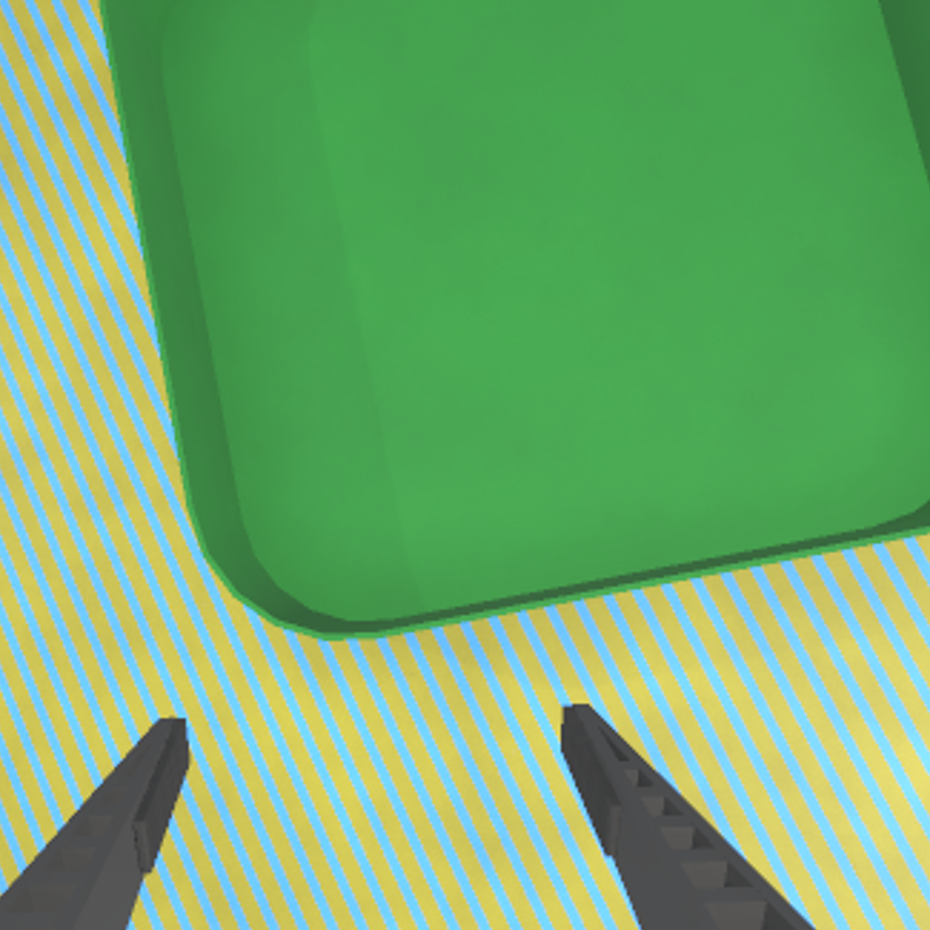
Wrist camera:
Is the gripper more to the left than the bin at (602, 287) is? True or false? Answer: True.
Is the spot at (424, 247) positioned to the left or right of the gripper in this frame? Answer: right
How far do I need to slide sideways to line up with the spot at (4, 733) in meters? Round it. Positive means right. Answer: -0.16
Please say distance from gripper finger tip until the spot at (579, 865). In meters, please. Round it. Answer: 0.17
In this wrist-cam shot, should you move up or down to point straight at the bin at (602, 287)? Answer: up
